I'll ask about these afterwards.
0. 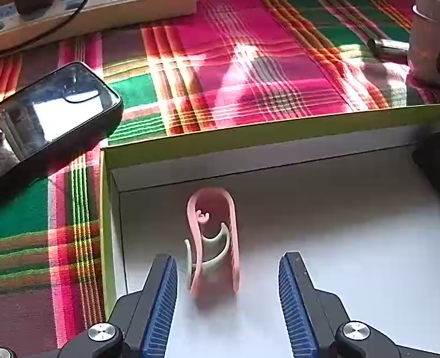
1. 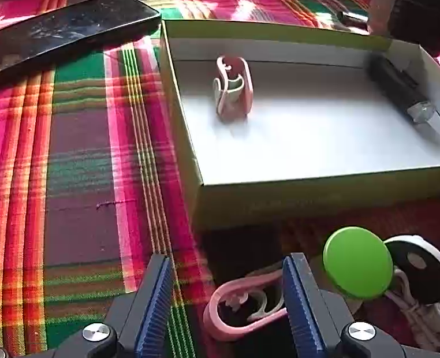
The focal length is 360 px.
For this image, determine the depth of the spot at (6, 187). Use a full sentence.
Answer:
The estimated depth of the spot at (6, 187) from the camera is 0.166m.
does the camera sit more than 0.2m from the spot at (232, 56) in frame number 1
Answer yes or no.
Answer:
yes
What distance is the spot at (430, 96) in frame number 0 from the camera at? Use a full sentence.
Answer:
Looking through the camera, the spot at (430, 96) in frame number 0 is about 0.246m away.
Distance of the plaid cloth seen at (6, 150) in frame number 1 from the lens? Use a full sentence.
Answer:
The picture puts the plaid cloth seen at (6, 150) in frame number 1 at a depth of 0.181m.
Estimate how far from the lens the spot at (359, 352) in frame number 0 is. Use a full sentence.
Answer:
The spot at (359, 352) in frame number 0 is at a depth of 0.071m.
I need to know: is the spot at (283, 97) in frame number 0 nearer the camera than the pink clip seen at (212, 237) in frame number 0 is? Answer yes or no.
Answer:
no
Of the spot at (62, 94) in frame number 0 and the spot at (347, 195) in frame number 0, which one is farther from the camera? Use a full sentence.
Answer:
Depth comparison of the spot at (347, 195) in frame number 0 and the spot at (62, 94) in frame number 0: the farther is the spot at (62, 94) in frame number 0.
